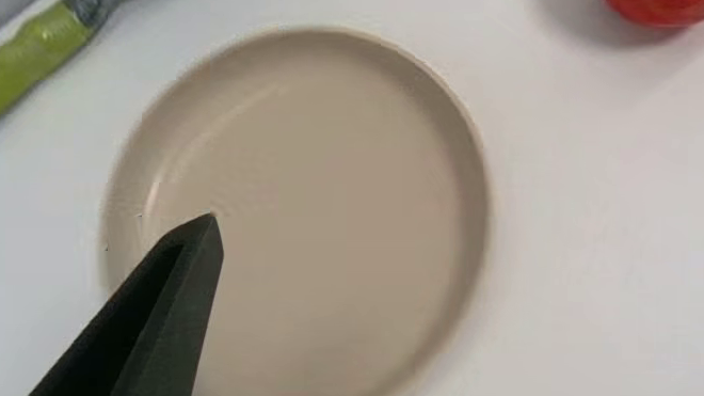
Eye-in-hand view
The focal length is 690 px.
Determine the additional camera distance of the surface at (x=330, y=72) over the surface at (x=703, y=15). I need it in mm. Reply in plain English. The extra depth of the surface at (x=330, y=72) over the surface at (x=703, y=15) is 66 millimetres.
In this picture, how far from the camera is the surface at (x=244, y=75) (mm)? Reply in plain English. The surface at (x=244, y=75) appears at a camera distance of 406 millimetres.
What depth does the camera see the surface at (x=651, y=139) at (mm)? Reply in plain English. The surface at (x=651, y=139) appears at a camera distance of 348 millimetres.
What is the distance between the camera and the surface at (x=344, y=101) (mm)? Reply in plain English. The camera is separated from the surface at (x=344, y=101) by 396 millimetres.
